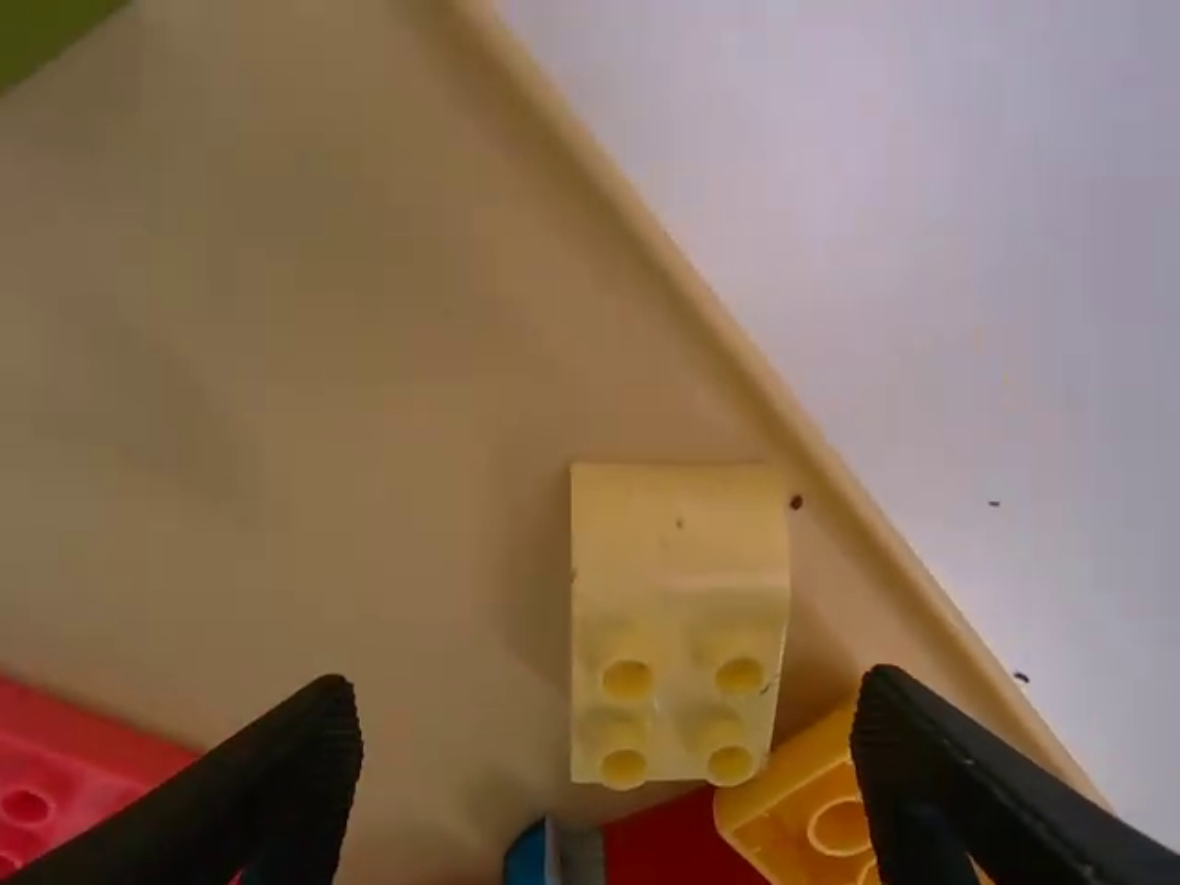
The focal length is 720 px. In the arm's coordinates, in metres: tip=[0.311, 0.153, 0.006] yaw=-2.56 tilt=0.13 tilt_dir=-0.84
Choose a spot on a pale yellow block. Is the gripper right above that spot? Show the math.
Pale yellow block: pixel (681, 629)
Where the gripper would land: (610, 653)
Gap right in the picture: about 0.010 m
Gap up in the picture: about 0.004 m
Picture right, in the arm's axes = (cos(yaw), sin(yaw)) = (cos(-2.56), sin(-2.56)) = (-0.836, -0.549)
Picture up, in the arm's axes = (-sin(yaw), cos(yaw)) = (0.549, -0.836)
Move = gap right * picture right + gap up * picture up = 0.010 * (-0.836, -0.549) + 0.004 * (0.549, -0.836) = (-0.006, -0.009) m
Goal = tip + move = (0.311, 0.153) + (-0.006, -0.009) = (0.305, 0.144) m
Length of the move = sqrt((-0.006)^2 + (-0.009)^2) = 0.011 m
Lined up (within 0.02 m)? 0.011 < 0.02, so yes
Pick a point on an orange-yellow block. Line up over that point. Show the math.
Orange-yellow block: pixel (812, 812)
Where the gripper would land: (610, 653)
Gap right in the picture: about 0.033 m
Gap up in the picture: about -0.033 m
Picture right, in the arm's axes = (cos(yaw), sin(yaw)) = (cos(-2.56), sin(-2.56)) = (-0.836, -0.549)
Picture up, in the arm's axes = (-sin(yaw), cos(yaw)) = (0.549, -0.836)
Move = gap right * picture right + gap up * picture up = 0.033 * (-0.836, -0.549) + (-0.033) * (0.549, -0.836) = (-0.046, 0.009) m
Goal = tip + move = (0.311, 0.153) + (-0.046, 0.009) = (0.265, 0.162) m
Length of the move = sqrt((-0.046)^2 + 0.009^2) = 0.047 m
Lined up to begin with (within 0.02 m)? 0.047 >= 0.02, so no
